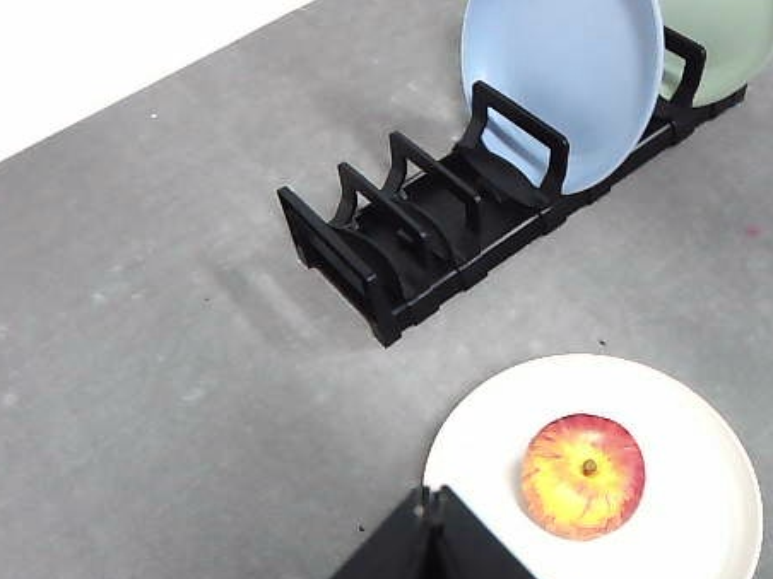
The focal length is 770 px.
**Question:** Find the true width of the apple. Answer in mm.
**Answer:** 72

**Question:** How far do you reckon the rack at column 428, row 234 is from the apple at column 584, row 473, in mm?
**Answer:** 197

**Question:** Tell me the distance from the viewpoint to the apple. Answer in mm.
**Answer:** 462

